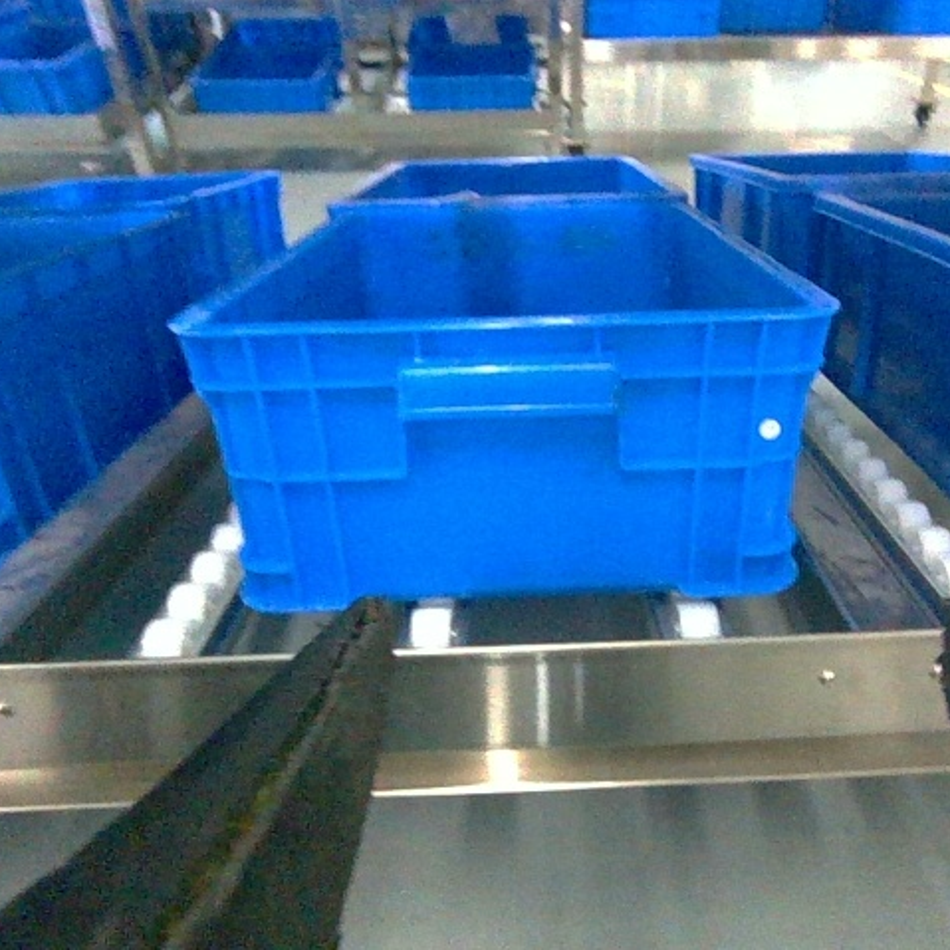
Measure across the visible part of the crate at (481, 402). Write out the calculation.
True span ~ 29.0 cm
Edge pixels: (212, 412), (806, 390)
Span in the image = sqrt((806 - 212)**2 + (412 - 390)**2) = 594 px
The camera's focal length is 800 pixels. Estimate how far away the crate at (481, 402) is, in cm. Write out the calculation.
Distance = focal length * true span / span in the image = 800 * 29.0 / 594 = 39.1 cm
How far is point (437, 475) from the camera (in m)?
0.404
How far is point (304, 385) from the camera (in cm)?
37.6
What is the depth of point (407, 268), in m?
0.772
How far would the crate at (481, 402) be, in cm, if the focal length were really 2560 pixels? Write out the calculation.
Distance = focal length * true span / span in the image = 2560 * 29.0 / 594 = 125.0 cm
